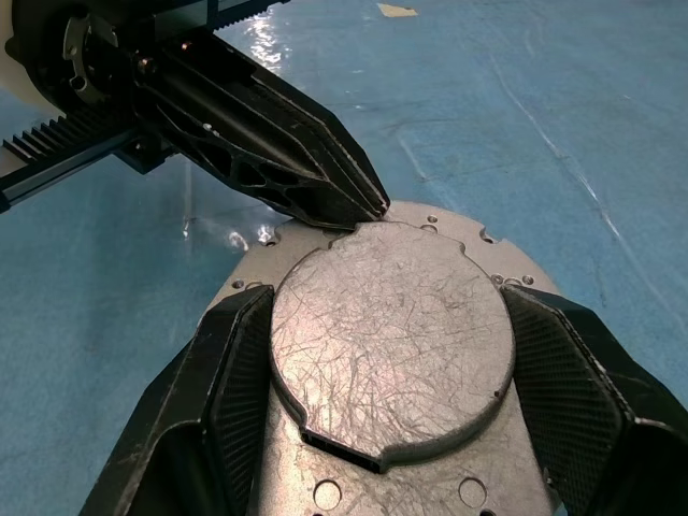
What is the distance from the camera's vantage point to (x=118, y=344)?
13.0 cm

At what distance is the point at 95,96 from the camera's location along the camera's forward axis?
11.9 centimetres

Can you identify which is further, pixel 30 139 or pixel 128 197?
pixel 128 197

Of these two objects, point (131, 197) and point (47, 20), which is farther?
point (131, 197)

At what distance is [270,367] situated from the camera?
9.0 centimetres

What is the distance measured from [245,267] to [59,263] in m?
0.087

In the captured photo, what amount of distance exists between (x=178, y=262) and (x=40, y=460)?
0.228 feet

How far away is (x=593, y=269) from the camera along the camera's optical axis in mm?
156

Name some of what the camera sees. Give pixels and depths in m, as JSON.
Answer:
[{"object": "lid", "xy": [392, 335], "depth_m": 0.090}]

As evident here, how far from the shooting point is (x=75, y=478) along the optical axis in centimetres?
10.6

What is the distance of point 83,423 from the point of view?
0.114m

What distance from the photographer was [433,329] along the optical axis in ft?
0.299

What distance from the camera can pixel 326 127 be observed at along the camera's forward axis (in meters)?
0.108

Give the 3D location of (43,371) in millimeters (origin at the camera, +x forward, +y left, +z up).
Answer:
(124, 88, -33)

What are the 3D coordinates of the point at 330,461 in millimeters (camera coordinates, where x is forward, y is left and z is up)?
(77, 2, -37)

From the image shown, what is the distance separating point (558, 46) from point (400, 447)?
27.9 centimetres

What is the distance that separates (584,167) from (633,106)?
0.209 ft

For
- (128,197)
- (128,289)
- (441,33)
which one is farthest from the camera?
(441,33)
